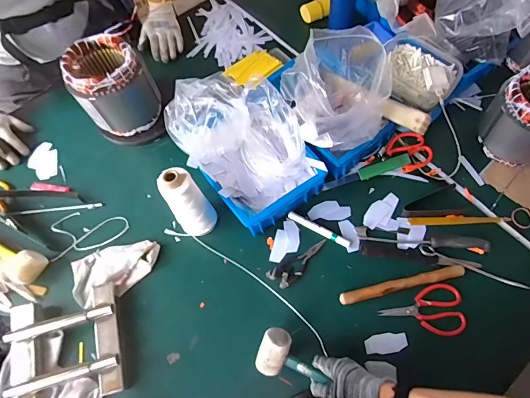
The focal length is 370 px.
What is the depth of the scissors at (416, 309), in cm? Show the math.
Opposite edges: (382, 309), (458, 335)
Actual span across the line of sight ~ 15.3 cm
Apparent span = sqrt((458 - 382)**2 + (335 - 309)**2) = 80 px
Distance from the camera = focal length * actual span / apparent span = 370 * 15.3 / 80 = 70.8 cm
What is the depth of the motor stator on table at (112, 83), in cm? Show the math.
Opposite edges: (78, 41), (156, 138)
Actual span across the line of sight ~ 27.5 cm
Apparent span = sqrt((156 - 78)**2 + (138 - 41)**2) = 124 px
Distance from the camera = focal length * actual span / apparent span = 370 * 27.5 / 124 = 82.1 cm
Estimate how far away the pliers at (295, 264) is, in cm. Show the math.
Opposite edges: (277, 280), (323, 239)
Actual span across the line of sight ~ 12.2 cm
Apparent span = sqrt((323 - 277)**2 + (280 - 239)**2) = 62 px
Distance from the camera = focal length * actual span / apparent span = 370 * 12.2 / 62 = 72.8 cm
